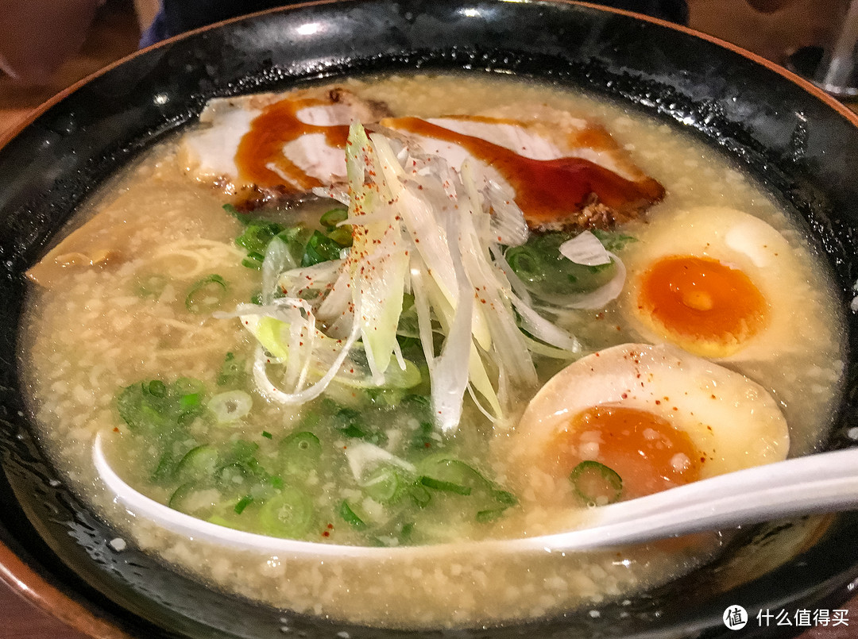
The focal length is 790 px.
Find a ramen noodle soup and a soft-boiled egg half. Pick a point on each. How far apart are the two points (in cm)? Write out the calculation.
Ramen noodle soup: at (425, 345), depth ≈ 16.3 cm
Soft-boiled egg half: at (642, 426), depth ≈ 15.8 cm
Gap across the image ≈ 4.7 cm
Depth gap = 16.3 - 15.8 = 0.5 cm
Straight-line distance = √(gap across the image² + depth gap²) = √(4.7² + 0.5²) = 4.7 cm
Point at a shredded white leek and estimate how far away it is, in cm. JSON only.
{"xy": [425, 263], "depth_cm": 16.2}
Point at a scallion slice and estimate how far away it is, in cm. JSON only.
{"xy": [597, 483], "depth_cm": 15.3}
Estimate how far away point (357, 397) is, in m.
0.170
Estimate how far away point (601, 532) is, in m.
0.145
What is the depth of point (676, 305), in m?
0.183
